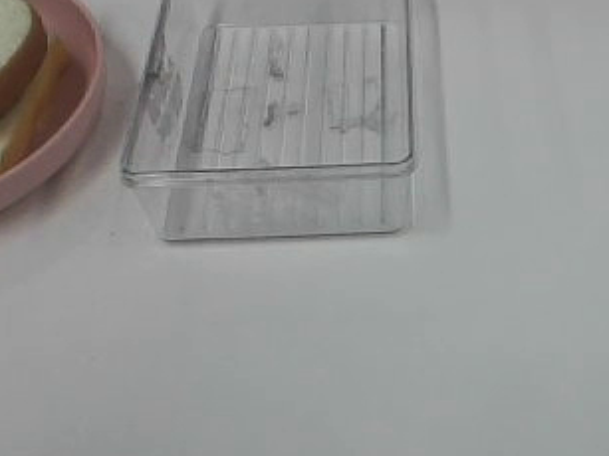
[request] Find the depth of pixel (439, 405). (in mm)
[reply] Approx. 406 mm
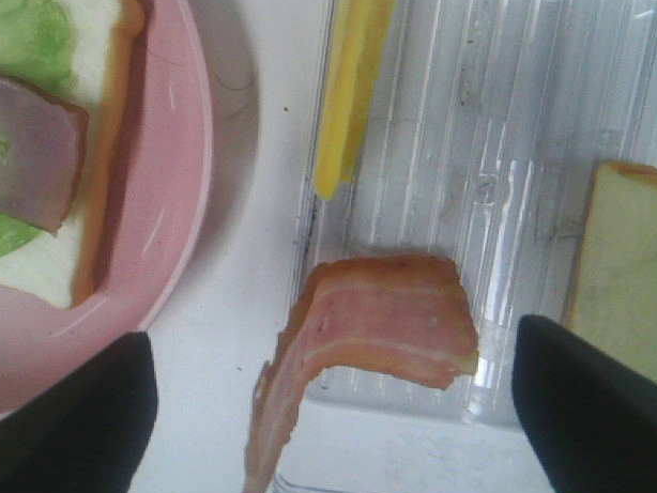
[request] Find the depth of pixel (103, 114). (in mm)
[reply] Approx. 177 mm
